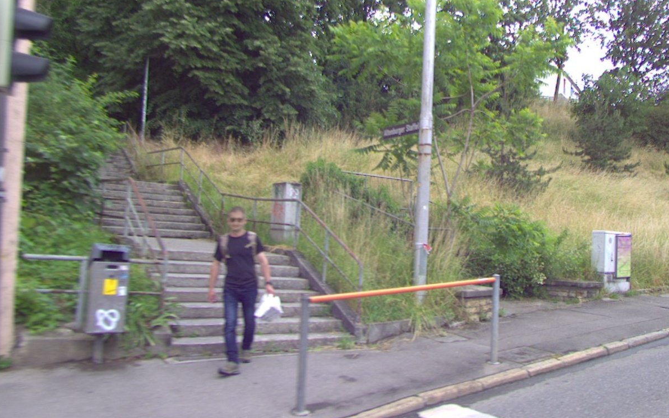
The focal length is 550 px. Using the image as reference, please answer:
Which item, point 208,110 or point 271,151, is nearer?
point 271,151

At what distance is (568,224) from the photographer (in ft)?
41.1

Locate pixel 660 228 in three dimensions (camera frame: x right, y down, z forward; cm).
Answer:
(899, 51, 1442)

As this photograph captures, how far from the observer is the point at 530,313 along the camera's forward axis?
8.74 metres

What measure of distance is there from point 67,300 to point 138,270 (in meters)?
0.78

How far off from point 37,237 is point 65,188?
1.83m

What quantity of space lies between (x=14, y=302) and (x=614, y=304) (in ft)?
30.3

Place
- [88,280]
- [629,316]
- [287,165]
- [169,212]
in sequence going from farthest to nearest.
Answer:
[287,165] → [169,212] → [629,316] → [88,280]

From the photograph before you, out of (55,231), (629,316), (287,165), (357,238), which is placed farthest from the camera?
(287,165)

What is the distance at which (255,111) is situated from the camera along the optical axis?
67.5 feet

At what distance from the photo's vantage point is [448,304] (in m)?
8.43

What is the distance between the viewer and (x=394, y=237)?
11019mm

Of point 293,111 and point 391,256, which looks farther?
point 293,111

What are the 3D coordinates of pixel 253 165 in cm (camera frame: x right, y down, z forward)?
(-244, -128, 1731)

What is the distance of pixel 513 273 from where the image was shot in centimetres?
1065

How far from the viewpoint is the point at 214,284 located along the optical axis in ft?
19.7

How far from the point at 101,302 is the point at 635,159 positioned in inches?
1154

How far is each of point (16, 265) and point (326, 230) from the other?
4.28m

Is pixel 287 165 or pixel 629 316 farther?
pixel 287 165

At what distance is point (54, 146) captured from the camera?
9.10 metres

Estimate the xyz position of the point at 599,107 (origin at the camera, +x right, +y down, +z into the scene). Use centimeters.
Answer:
(1459, -536, 2923)

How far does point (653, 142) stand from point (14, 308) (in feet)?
132

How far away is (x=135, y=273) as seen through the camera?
21.7ft
